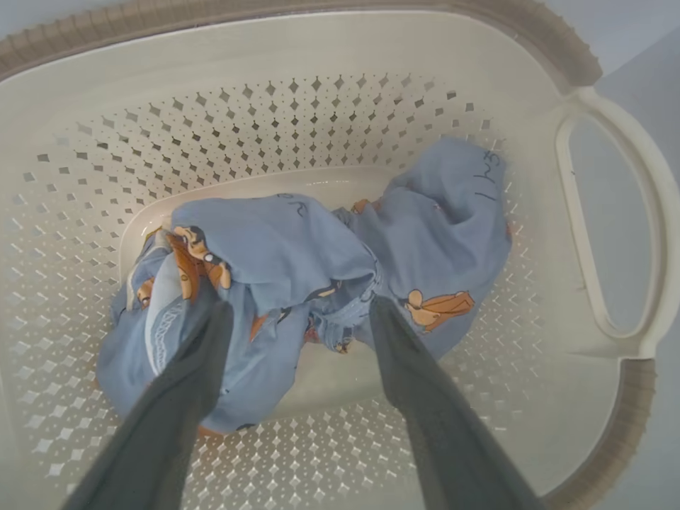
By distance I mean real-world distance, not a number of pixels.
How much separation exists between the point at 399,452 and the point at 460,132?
0.17 meters

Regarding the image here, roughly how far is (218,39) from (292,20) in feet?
0.10

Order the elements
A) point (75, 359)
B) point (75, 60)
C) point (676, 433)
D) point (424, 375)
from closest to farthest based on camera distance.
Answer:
point (424, 375) → point (75, 60) → point (75, 359) → point (676, 433)

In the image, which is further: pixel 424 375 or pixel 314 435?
pixel 314 435

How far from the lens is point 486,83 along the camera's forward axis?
0.522ft

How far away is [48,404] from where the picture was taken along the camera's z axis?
15.3cm

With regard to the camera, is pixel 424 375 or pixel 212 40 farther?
pixel 212 40

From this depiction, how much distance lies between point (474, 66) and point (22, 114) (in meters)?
0.20

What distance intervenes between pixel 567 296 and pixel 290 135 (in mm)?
166

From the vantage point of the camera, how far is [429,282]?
16.2 cm

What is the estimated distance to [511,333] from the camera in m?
0.20

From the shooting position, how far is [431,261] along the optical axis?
0.526 ft

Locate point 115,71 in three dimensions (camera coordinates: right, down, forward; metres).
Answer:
(-0.093, -0.077, 0.134)

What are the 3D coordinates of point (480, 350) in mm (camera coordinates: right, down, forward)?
(82, 56, 212)

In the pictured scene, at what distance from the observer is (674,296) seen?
0.12 m

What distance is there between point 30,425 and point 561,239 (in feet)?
0.83

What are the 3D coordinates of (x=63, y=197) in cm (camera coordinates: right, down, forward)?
(-14.5, -3.0, 16.9)

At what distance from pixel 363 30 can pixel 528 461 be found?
7.59 inches

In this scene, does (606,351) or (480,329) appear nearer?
(606,351)

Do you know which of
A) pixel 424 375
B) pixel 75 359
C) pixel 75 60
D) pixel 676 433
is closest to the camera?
pixel 424 375

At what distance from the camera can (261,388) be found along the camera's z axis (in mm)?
188

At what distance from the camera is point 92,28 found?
0.394 ft

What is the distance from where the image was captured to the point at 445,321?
0.18 m
